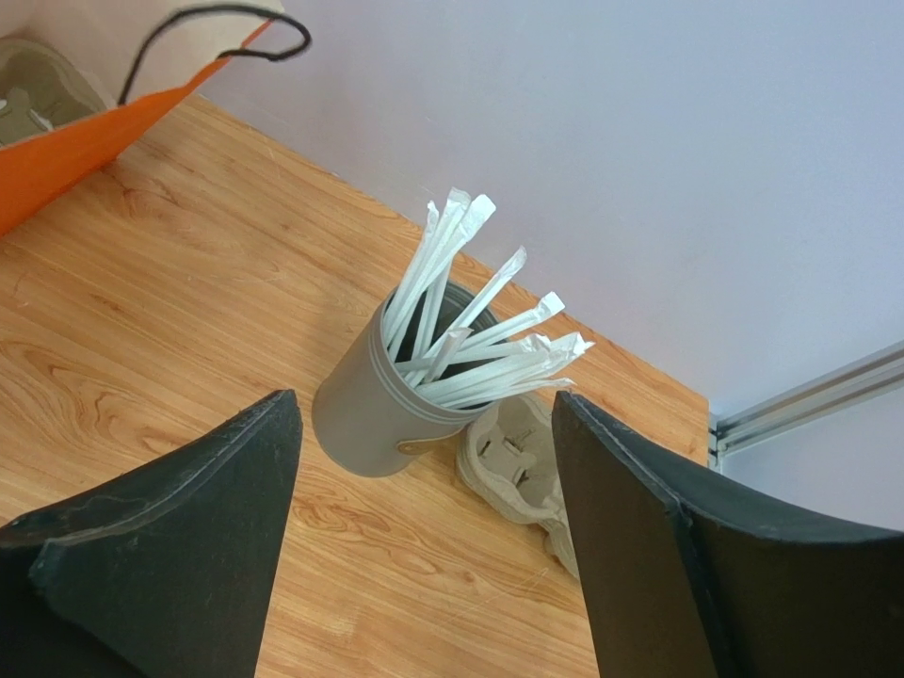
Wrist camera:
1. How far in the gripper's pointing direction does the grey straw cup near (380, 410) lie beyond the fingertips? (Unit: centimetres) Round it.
15
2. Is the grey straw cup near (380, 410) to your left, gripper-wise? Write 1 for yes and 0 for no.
1
